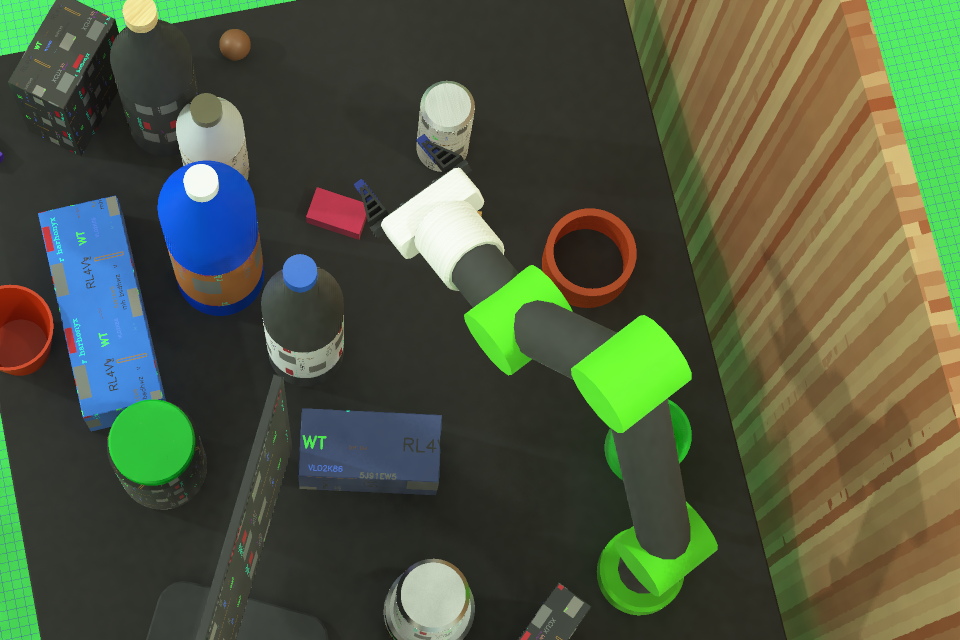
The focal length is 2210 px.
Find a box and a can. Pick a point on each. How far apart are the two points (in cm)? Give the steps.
Box: pixel (101, 309), depth ≈ 214.0 cm
Can: pixel (446, 119), depth ≈ 213.8 cm
Gap in the image plane ≈ 38.2 cm
Depth gap = 214.0 - 213.8 = 0.2 cm
Total distance = √(gap in the image plane² + depth gap²) = √(38.2² + 0.2²) = 38.2 cm
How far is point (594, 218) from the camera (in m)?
2.222
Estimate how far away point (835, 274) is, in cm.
186.7
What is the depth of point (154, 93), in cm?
207.1
